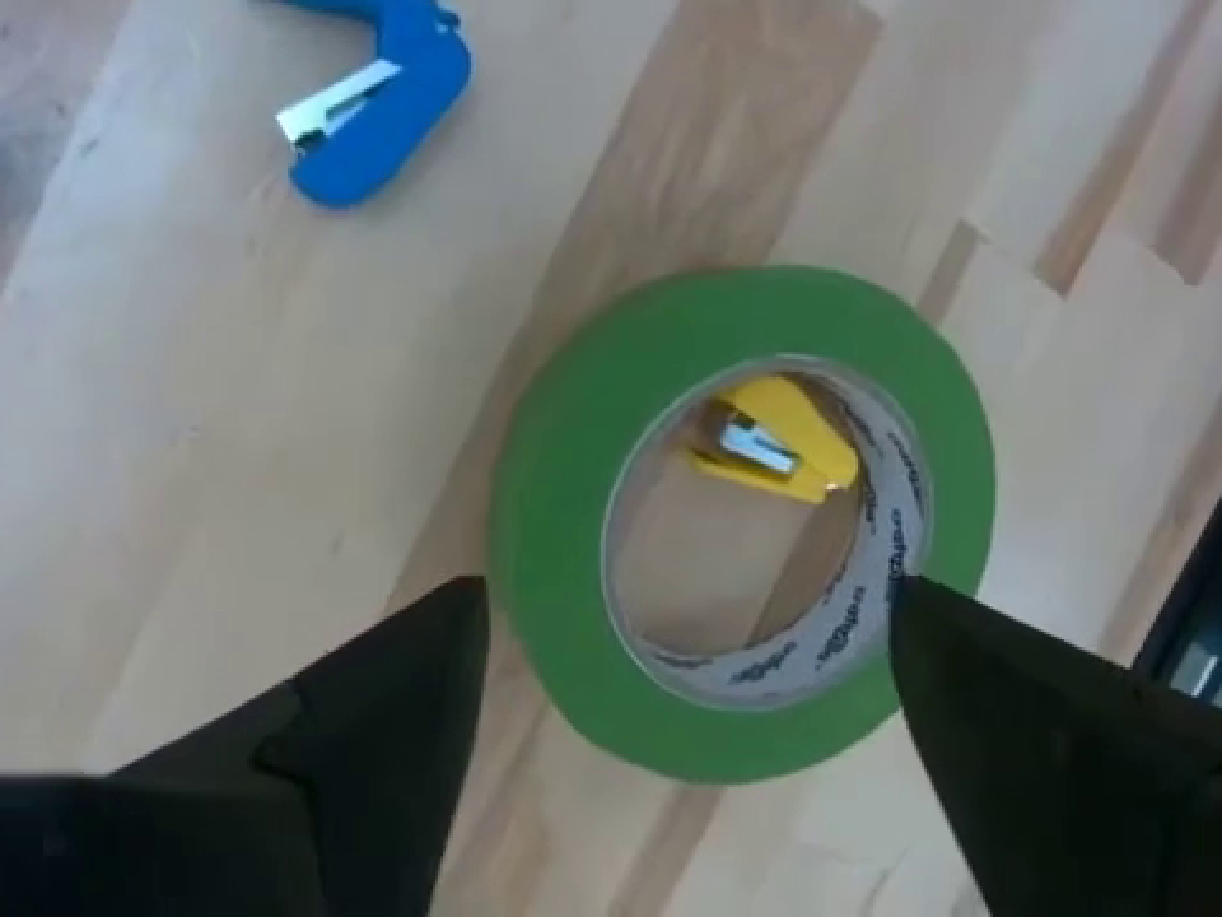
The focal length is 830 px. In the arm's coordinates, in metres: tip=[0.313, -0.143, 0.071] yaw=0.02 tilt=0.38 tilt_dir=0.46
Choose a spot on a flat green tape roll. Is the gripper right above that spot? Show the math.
Flat green tape roll: pixel (747, 518)
Spot straight below the gripper: (569, 508)
Offset right in the picture ≈ 0.053 m
Offset up in the picture ≈ -0.013 m
Picture right, in the arm's axes = (cos(yaw), sin(yaw)) = (cos(0.02), sin(0.02)) = (1.000, 0.020)
Picture up, in the arm's axes = (-sin(yaw), cos(yaw)) = (-0.020, 1.000)
Move = offset right × picture right + offset up × picture up = 0.053 × (1.000, 0.020) + (-0.013) × (-0.020, 1.000) = (0.053, -0.012) m
Goal = tip + move = (0.313, -0.143) + (0.053, -0.012) = (0.366, -0.155) m
Length of the move = √(0.053² + (-0.012)²) = 0.054 m
Lined up (within 0.02 m)? 0.054 ≥ 0.02, so no
